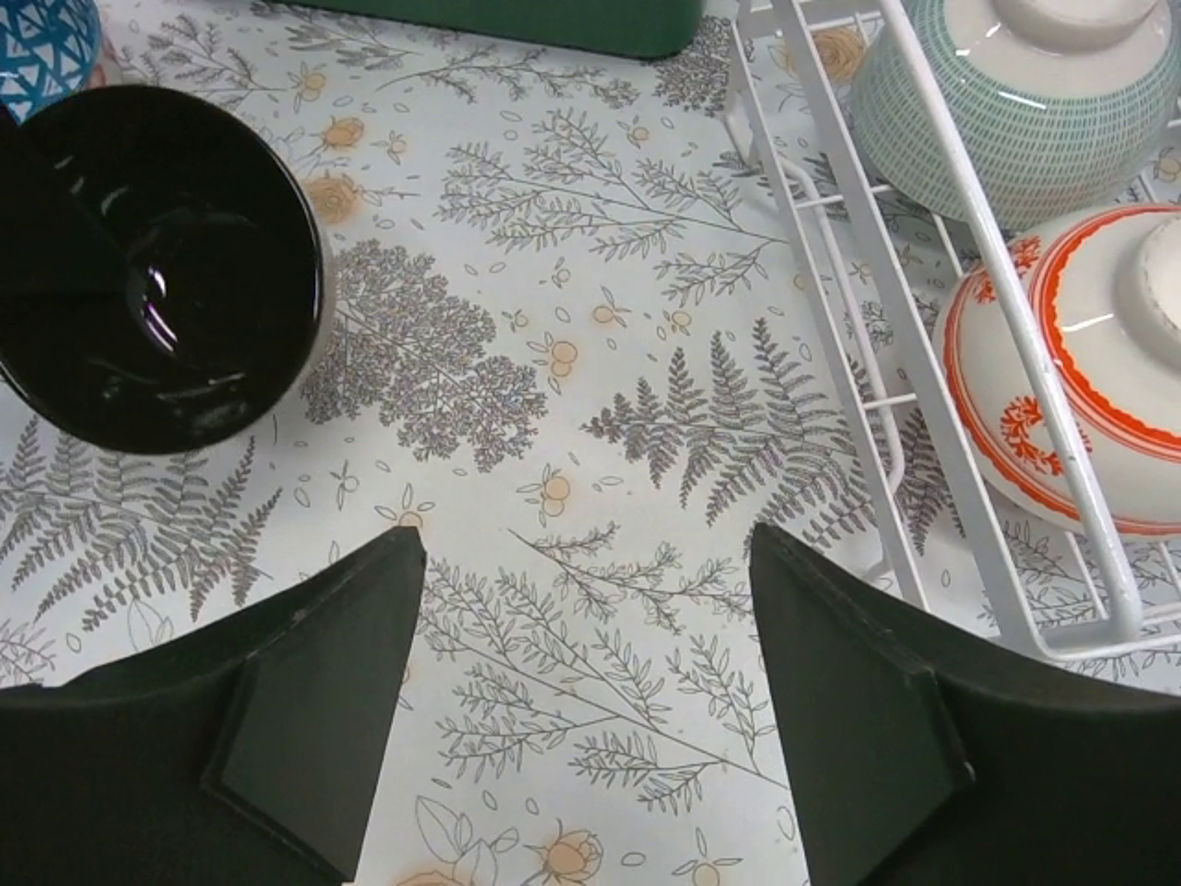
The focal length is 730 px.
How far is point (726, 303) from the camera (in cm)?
31.2
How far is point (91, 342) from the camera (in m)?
0.247
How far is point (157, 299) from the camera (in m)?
0.264
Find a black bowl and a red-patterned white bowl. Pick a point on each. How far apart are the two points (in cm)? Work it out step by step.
Black bowl: pixel (161, 370), depth ≈ 25.7 cm
Red-patterned white bowl: pixel (1100, 268), depth ≈ 20.5 cm
Offset across the image ≈ 30.0 cm
Depth offset = 25.7 − 20.5 = 5.2 cm
Distance = √(offset across the image² + depth offset²) = √(30.0² + 5.2²) = 30.4 cm
